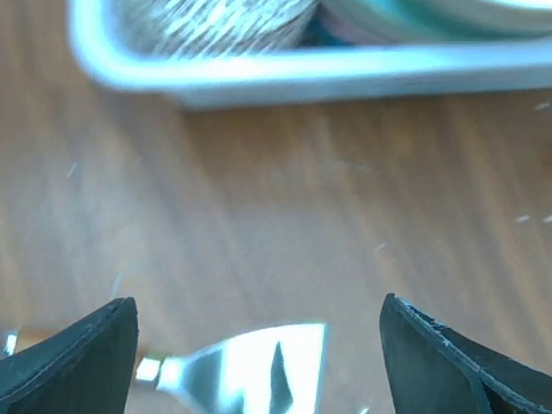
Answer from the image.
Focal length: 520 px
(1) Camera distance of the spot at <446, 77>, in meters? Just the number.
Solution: 0.320
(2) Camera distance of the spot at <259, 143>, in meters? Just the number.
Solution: 0.369
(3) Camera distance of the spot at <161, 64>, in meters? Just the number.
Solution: 0.270
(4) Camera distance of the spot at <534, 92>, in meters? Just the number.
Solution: 0.379
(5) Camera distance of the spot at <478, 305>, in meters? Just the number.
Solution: 0.335
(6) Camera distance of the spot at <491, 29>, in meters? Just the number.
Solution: 0.261
